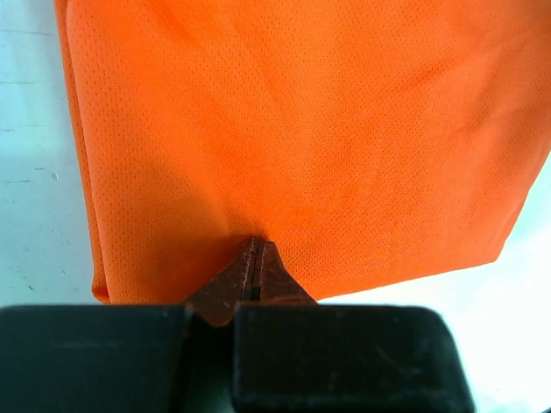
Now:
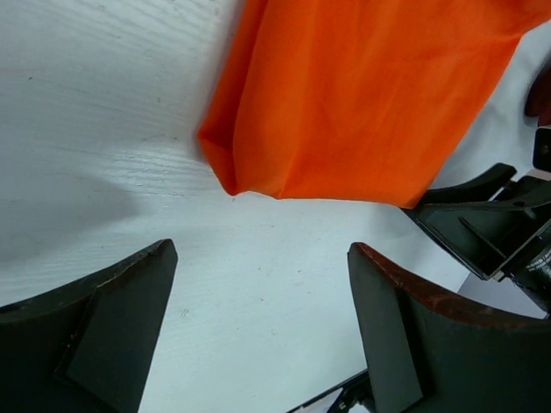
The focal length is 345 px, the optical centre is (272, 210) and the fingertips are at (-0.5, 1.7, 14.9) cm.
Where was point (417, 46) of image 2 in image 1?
[394, 74]
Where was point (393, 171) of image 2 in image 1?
[418, 242]
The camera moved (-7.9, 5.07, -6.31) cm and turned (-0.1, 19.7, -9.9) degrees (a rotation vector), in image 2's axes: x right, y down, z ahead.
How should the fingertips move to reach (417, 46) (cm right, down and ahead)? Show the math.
In image 1: (394, 74)
Lens distortion: small
Without the rotation = (394, 74) rotated by (0.1, -19.7, 9.9) degrees = (291, 94)
Disparity in x = 291 - 417 = -126 px
Pixels from centre = 291 - 272 = 19 px
Depth = (focal length * move right - pixels from centre * move ahead) / disparity = (345 * (-7.9) - 19 * (-6.31)) / (-126) = (-2725.5 - (-119.89)) / (-126) = -2605.61 / (-126) = 20.7 cm
Right of the camera ~ 8.8 cm
Down from the camera ~ -10.0 cm
From the fingertips = (right, down, depth) - fingertips = (8.8, -10.0, 20.7) - (-0.5, 1.7, 14.9) = (9.3, -11.7, 5.8) cm
If I closed now, would that point be between the fingertips? no
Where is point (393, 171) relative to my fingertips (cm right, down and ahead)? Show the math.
In image 1: (418, 242)
Lens distortion: small
Without the rotation = (418, 242) rotated by (0.1, -19.7, 9.9) degrees = (285, 252)
Disparity in x = 285 - 393 = -108 px
Pixels from centre = 285 - 272 = 13 px
Depth = (focal length * move right - pixels from centre * move ahead) / disparity = (345 * (-7.9) - 13 * (-6.31)) / (-108) = (-2725.5 - (-82.03)) / (-108) = -2643.47 / (-108) = 24.5 cm
Right of the camera = (x - centre x) * depth / focal length = (393 - 272) * 24.5 / 345 = 8.6 cm
Down from the camera = (y - centre y) * depth / focal length = (171 - 210) * 24.5 / 345 = -2.8 cm
From the fingertips = (right, down, depth) - fingertips = (8.6, -2.8, 24.5) - (-0.5, 1.7, 14.9) = (9.1, -4.5, 9.6) cm
If I closed now, would that point be between the fingertips? no
